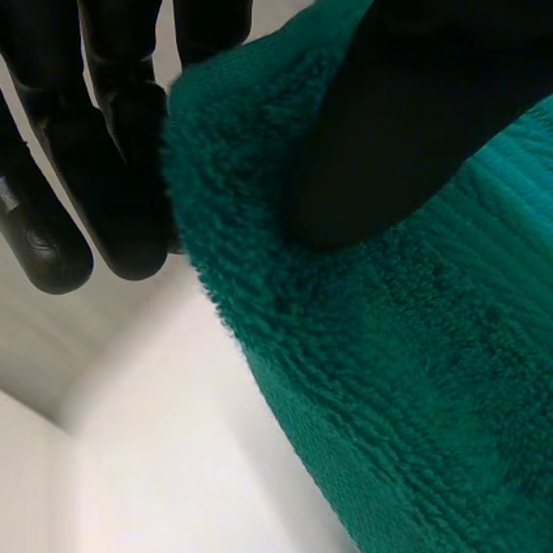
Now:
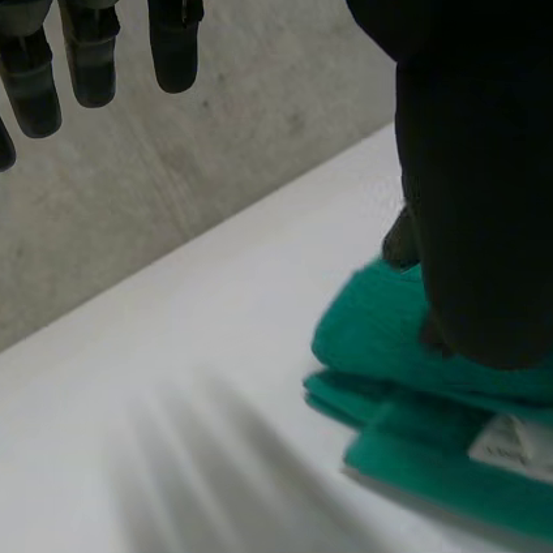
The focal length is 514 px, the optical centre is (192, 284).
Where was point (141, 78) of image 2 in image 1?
out of view
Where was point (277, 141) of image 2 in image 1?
out of view
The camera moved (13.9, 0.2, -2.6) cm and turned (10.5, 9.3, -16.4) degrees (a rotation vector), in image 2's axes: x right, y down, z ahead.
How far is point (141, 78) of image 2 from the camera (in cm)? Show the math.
Same point in image 1: out of view, so can't triangulate
Depth ≈ 65.5 cm
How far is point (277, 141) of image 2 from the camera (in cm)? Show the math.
Same point in image 1: out of view, so can't triangulate
Depth ≈ 72.9 cm
